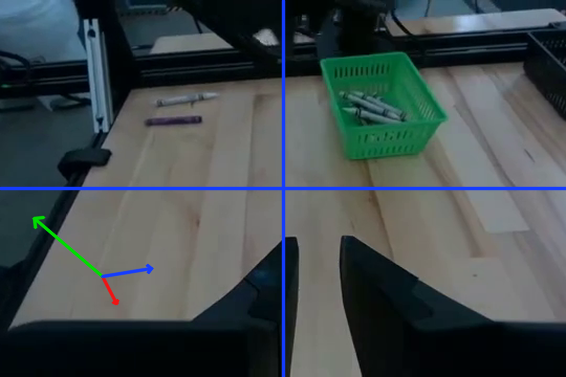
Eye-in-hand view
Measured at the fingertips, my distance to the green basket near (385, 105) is 0.372 m.
